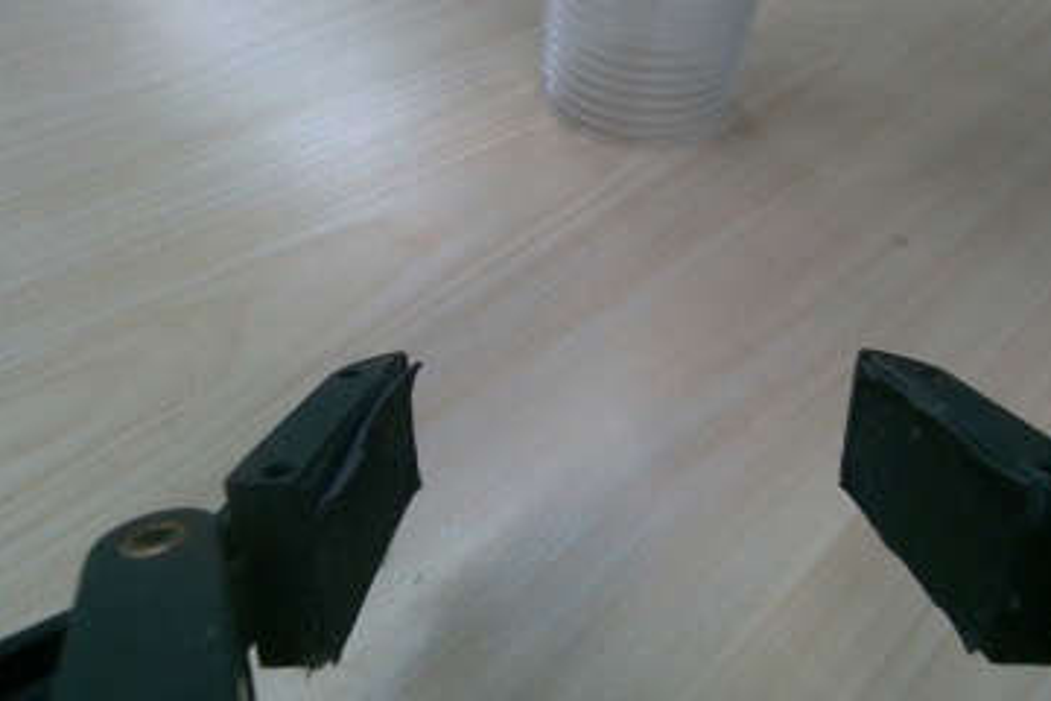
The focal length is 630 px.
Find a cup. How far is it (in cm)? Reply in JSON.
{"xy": [640, 54], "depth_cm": 19.2}
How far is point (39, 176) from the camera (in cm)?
19.2
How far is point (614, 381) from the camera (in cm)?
16.3
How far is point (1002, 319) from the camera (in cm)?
18.4
